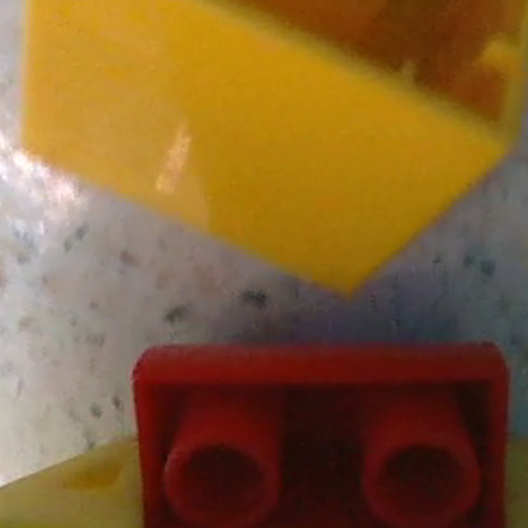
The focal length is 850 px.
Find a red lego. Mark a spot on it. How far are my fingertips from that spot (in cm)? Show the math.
Where the fingertips would meet: pixel (328, 483), depth: about 9.3 cm
Red lego: pixel (324, 496), depth: about 7.3 cm
Ahead = object depth - fingertip depth = 7.3 - 9.3 = -2.0 cm
Right of the fingertips: about -0.1 cm
Down from the fingertips: about -0.6 cm
Total distance = sqrt(ahead^2 + right^2 + down^2) = sqrt((-2.0)^2 + (-0.1)^2 + (-0.6)^2) = 2.1 cm
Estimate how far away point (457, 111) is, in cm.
5.1
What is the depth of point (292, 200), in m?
0.064
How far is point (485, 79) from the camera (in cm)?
5.6
